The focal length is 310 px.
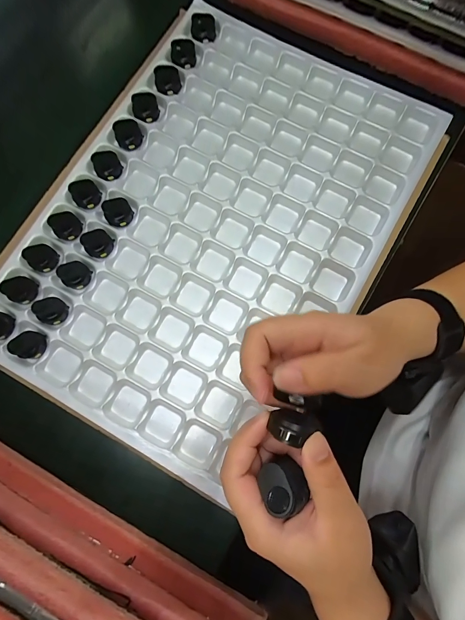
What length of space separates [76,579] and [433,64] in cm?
61.8

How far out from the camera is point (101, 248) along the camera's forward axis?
36.5 cm

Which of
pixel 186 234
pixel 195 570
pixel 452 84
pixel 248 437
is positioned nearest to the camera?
pixel 248 437

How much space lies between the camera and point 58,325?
0.34m

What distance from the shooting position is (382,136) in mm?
406

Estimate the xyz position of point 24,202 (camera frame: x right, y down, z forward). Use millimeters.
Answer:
(-1373, -674, 2165)

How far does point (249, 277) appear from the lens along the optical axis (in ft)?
1.20

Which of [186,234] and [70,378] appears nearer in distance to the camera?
[70,378]

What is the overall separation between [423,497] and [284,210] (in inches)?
13.09

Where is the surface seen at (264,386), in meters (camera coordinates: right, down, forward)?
(0.019, 0.046, 0.173)

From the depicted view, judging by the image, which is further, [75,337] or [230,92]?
[230,92]

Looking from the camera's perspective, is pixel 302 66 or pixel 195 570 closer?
pixel 195 570

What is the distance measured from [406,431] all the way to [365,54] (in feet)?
1.53

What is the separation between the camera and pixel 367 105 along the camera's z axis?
0.42 metres

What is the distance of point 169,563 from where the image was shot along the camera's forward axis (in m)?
0.26

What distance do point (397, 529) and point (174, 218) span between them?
37.0cm

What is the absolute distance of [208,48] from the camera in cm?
44.4

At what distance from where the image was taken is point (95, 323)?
34.6cm

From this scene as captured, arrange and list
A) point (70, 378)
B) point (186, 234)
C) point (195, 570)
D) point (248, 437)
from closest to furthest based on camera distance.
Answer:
point (248, 437) < point (195, 570) < point (70, 378) < point (186, 234)

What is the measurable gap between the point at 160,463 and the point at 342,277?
0.28m

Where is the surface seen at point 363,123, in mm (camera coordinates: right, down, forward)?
(158, -217, 409)

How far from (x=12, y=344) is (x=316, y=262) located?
1.102 ft

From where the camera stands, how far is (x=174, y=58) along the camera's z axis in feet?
1.43
